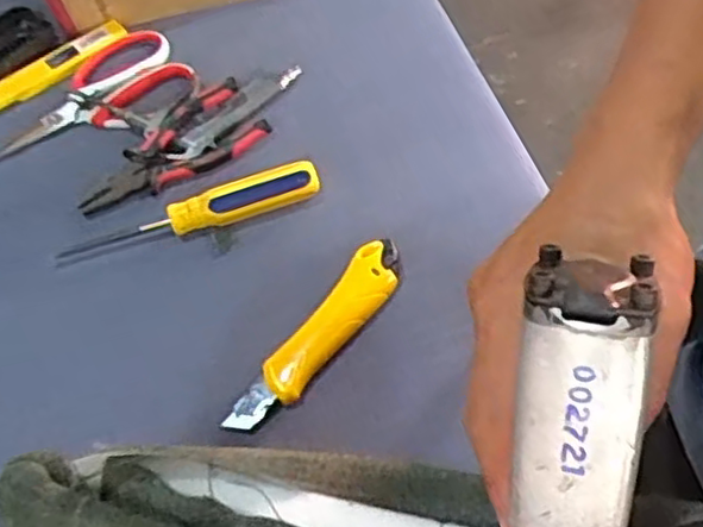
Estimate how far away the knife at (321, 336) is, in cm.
54.8
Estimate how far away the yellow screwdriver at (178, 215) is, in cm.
59.4
